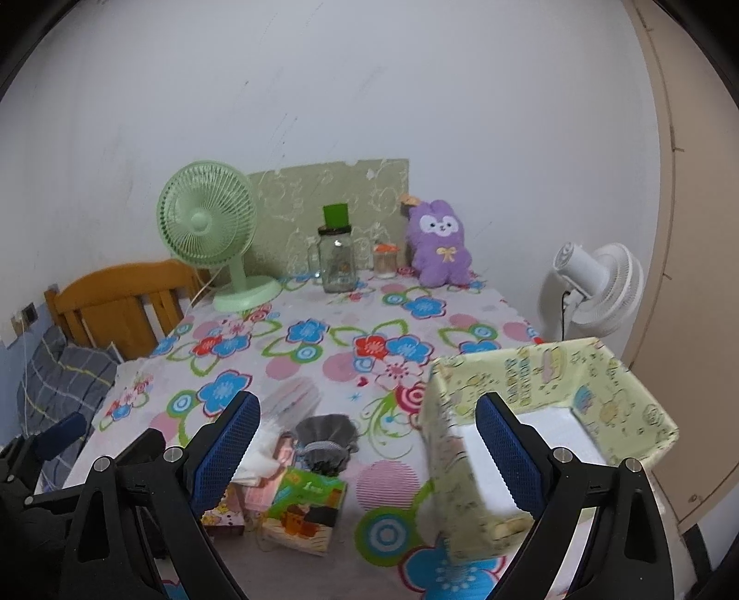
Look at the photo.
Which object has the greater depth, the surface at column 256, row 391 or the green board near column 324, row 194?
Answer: The green board near column 324, row 194
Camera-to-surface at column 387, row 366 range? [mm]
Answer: Around 382 millimetres
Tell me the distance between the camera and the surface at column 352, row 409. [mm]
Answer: Around 316 millimetres
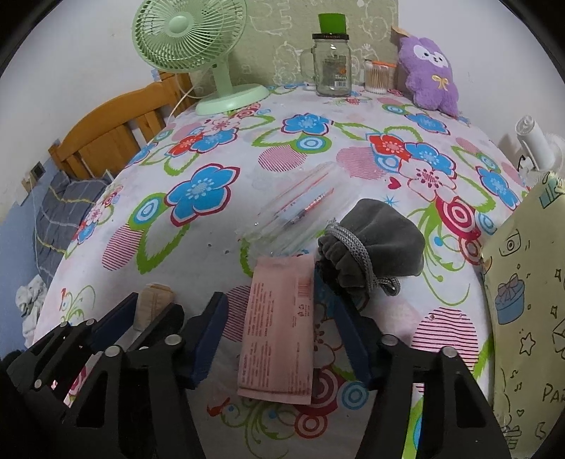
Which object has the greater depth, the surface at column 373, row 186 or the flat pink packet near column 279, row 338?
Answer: The surface at column 373, row 186
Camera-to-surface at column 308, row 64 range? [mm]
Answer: Around 400 millimetres
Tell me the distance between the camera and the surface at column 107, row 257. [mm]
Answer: Around 175 millimetres
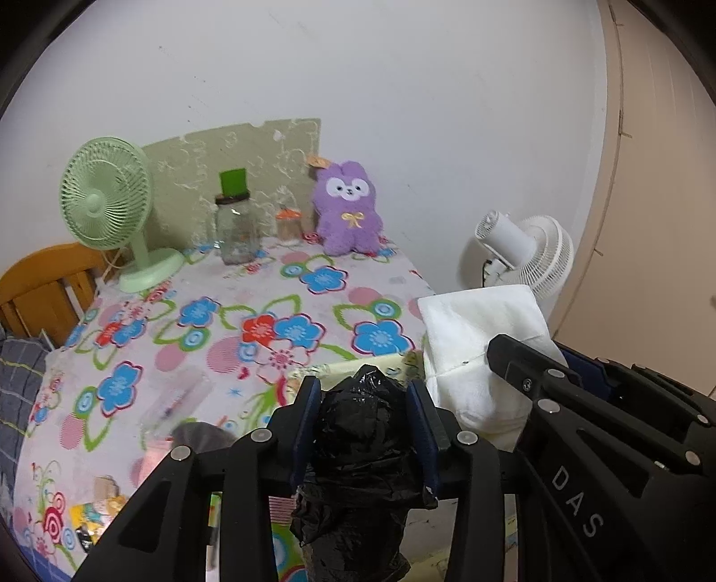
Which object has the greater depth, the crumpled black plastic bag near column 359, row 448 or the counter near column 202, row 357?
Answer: The counter
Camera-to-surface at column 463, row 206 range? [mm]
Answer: Around 711 millimetres
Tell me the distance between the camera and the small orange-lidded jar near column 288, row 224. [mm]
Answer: Around 543 millimetres
